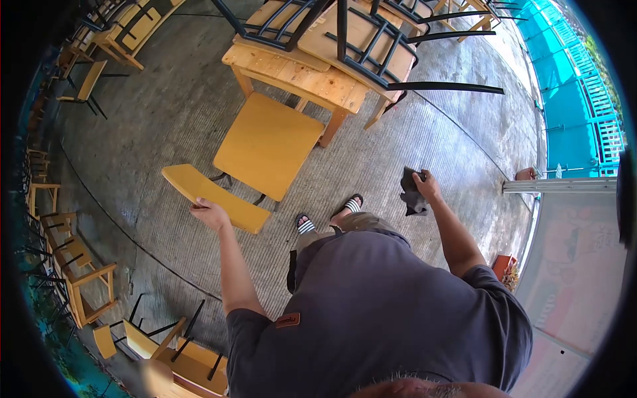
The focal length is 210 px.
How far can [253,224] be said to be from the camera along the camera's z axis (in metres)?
0.60

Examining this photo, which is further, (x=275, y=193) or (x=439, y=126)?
(x=439, y=126)

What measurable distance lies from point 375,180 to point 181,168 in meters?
1.20

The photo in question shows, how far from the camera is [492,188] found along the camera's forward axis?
1.57 metres

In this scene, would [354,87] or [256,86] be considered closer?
[354,87]

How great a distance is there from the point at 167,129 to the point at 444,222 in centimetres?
182.8

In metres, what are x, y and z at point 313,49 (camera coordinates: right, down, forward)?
(-0.033, -0.530, 0.584)

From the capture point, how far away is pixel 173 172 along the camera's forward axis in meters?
0.53

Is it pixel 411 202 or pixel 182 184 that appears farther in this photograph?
pixel 411 202

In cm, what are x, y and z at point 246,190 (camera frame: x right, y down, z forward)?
(-50.6, -4.8, 129.0)

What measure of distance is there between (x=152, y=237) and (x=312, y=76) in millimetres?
1667

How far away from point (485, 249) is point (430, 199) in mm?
1808

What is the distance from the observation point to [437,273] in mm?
254

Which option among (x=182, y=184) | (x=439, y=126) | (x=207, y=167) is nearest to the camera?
(x=182, y=184)

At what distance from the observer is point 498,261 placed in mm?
1540

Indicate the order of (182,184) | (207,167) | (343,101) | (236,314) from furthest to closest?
1. (207,167)
2. (343,101)
3. (182,184)
4. (236,314)

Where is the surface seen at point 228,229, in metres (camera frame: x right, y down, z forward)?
(-0.260, 0.086, 0.515)

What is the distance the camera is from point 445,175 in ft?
4.94

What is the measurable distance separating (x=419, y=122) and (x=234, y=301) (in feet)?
5.60

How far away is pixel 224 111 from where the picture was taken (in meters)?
1.27

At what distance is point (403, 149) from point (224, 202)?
1304 millimetres

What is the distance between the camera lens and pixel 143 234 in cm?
120.5

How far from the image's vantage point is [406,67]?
69.2cm
